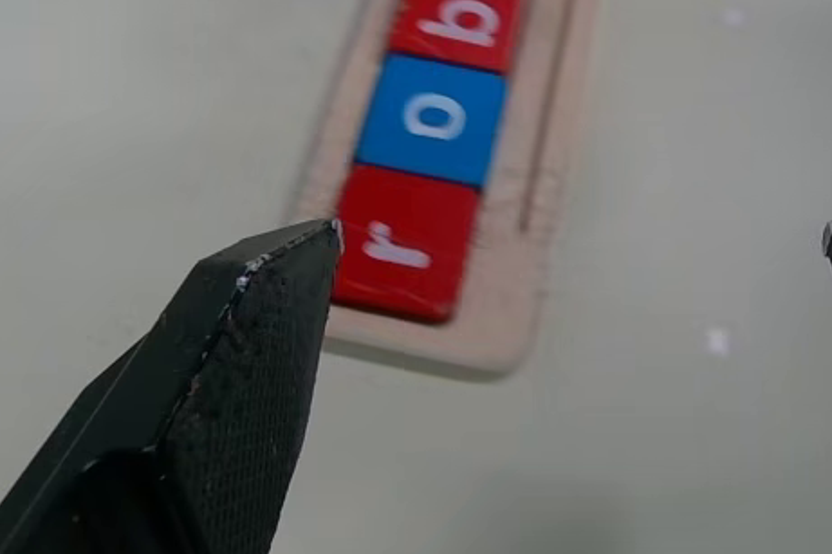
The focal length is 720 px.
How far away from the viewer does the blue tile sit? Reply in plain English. From the viewpoint of this photo, the blue tile is 17.1 cm away.
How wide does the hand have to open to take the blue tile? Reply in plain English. Measured across, the blue tile comes to 3.1 cm.
